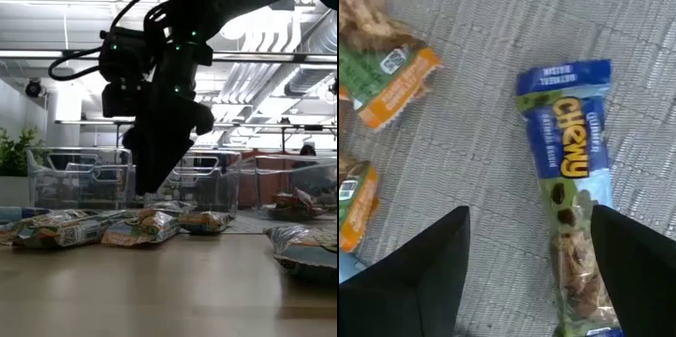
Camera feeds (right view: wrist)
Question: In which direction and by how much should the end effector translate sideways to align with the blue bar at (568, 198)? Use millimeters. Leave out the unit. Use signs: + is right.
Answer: +18

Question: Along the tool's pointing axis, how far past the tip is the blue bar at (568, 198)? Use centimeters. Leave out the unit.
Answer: 2.7

